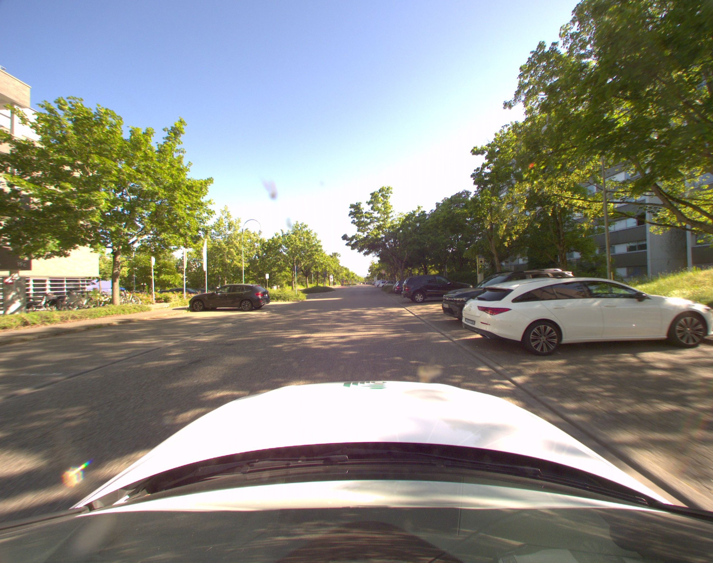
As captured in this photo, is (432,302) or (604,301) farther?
(432,302)

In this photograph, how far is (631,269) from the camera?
32.3 meters

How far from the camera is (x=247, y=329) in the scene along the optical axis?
9023 millimetres

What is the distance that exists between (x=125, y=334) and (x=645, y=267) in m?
46.0

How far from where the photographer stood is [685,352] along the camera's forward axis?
4671 mm

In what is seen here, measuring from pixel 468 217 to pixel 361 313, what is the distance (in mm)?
9785

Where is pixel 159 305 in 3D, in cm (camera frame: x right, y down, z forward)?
(-1330, 165, 1758)

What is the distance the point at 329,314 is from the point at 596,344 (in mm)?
9461

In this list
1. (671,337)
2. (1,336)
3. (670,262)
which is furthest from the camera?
(670,262)

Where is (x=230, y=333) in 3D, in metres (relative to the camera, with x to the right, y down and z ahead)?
(-4.12, 1.66, 8.37)

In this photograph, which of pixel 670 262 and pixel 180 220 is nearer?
pixel 180 220

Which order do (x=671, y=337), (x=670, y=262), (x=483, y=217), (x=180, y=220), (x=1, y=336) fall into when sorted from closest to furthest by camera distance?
(x=671, y=337) < (x=1, y=336) < (x=180, y=220) < (x=483, y=217) < (x=670, y=262)

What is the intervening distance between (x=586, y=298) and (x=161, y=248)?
844 inches

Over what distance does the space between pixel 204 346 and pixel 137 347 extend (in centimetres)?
170

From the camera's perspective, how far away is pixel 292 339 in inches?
277

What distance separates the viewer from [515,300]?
16.8 ft

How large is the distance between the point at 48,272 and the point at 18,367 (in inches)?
888

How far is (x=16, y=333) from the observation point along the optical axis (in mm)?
8063

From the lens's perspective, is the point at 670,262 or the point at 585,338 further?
the point at 670,262

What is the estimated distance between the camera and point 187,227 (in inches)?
521

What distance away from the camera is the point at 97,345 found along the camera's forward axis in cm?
705

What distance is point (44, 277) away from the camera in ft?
66.4

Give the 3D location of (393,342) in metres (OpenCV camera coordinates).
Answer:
(0.78, 1.51, 6.53)
